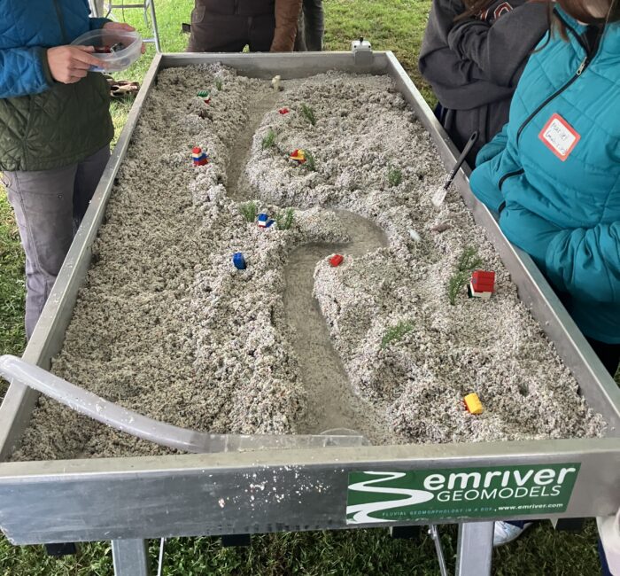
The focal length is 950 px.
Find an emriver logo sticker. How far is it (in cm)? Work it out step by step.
Pixel: (460, 492)
Edges: (348, 499), (573, 485)
Size in the image = √((573 − 348)² + (499 − 485)²) = 225 px
Real size ≈ 33.2 cm
Distance = focal length × real size ÷ size in the image = 950 × 33.2 ÷ 225 = 140.2 cm
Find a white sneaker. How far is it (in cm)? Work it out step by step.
Pixel: (507, 533)
Edges: (493, 537), (531, 524)
Size in the image = √((531 − 493)² + (537 − 524)²) = 40 px
Real size ≈ 8.5 cm
Distance = focal length × real size ÷ size in the image = 950 × 8.5 ÷ 40 = 201.9 cm
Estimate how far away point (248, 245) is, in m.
1.932
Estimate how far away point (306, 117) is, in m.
2.498
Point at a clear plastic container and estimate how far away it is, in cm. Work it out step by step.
Pixel: (112, 48)
Edges: (72, 42), (140, 52)
Size in the image = √((140 − 72)² + (52 − 42)²) = 69 px
Real size ≈ 15.5 cm
Distance = focal length × real size ÷ size in the image = 950 × 15.5 ÷ 69 = 213.4 cm
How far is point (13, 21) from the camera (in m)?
1.940
